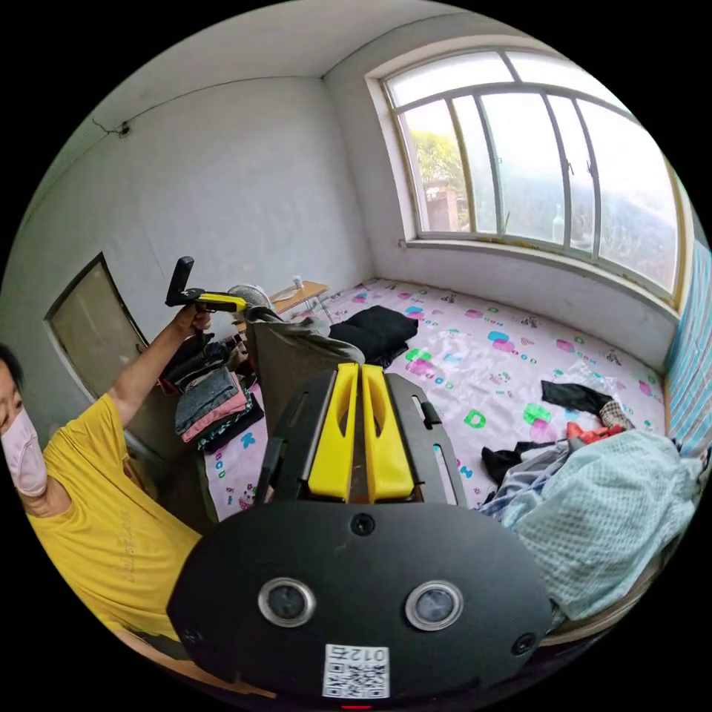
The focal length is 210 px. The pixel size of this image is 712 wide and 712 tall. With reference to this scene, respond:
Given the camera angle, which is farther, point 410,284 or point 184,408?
point 410,284

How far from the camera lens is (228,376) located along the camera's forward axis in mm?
914

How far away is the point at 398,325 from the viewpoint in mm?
1123

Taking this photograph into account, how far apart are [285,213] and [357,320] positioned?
1.19 metres

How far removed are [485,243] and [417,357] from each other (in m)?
1.05

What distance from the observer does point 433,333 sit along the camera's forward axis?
120.9 centimetres

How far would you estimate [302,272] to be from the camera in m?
1.79

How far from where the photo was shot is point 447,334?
1169 millimetres

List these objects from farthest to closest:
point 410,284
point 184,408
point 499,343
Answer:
point 410,284, point 499,343, point 184,408

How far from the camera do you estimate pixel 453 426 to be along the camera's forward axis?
2.395 ft

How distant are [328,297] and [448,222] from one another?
1359 mm

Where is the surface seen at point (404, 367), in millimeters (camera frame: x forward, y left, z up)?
(1041, -254, -23)

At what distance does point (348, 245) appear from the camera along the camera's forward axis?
1.93 m

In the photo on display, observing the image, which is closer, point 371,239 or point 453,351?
point 453,351

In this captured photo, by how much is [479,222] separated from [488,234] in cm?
20.0

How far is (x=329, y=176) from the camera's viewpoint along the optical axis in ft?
4.80

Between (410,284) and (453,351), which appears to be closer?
(453,351)

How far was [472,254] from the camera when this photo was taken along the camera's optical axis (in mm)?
1273

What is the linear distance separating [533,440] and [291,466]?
889mm

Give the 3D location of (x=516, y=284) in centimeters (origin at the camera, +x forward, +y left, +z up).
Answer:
(112.3, -111.5, 53.8)

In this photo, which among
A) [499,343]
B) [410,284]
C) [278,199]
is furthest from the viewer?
[410,284]

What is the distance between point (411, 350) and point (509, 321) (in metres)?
0.72

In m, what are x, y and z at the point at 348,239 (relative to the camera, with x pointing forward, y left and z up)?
(1.896, 0.064, 1.245)
